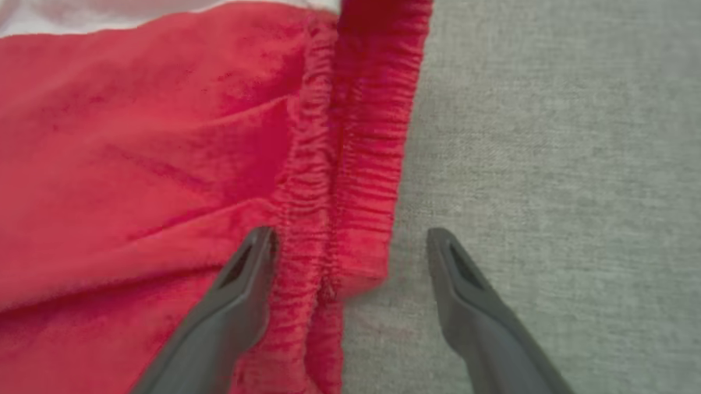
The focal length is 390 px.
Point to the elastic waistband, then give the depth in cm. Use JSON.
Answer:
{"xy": [360, 161], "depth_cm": 10.8}

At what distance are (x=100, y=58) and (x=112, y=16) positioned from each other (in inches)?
1.05

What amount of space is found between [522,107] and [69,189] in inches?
6.12

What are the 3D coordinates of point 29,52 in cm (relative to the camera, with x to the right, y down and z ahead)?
(-14.8, -6.7, 16.9)

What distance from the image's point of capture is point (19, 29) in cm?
17.6

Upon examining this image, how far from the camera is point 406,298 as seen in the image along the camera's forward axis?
0.338 feet

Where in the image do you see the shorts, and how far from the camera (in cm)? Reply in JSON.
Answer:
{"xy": [72, 184], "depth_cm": 12.9}

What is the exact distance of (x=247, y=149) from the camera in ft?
0.39

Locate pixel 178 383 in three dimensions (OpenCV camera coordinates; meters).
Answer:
(-0.028, 0.031, 0.061)

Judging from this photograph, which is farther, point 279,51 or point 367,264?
point 279,51

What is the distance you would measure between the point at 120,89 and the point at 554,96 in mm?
153

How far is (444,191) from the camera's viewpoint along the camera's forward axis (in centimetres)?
11.6

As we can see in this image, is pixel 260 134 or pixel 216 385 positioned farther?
pixel 260 134

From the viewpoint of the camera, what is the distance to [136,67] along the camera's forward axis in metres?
0.14

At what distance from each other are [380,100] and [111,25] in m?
0.13

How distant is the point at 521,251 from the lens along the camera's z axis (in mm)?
104

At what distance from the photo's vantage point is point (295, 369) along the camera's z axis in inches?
3.62

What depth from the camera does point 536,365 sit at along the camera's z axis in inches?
2.60
